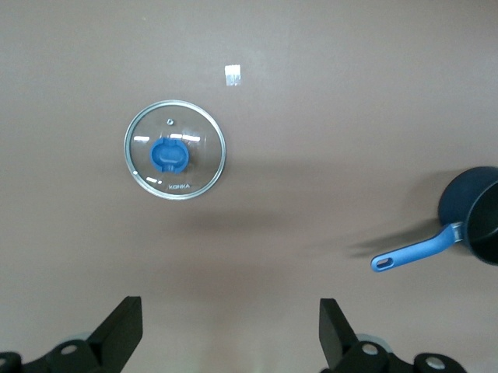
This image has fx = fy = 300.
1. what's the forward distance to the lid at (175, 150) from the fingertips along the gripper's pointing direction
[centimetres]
31.8 cm
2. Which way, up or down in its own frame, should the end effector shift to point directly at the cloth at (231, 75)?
Up
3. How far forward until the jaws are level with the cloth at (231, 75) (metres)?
0.353 m
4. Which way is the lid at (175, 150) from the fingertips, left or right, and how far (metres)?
Left: 0.109 m
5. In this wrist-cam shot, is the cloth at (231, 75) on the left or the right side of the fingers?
Left
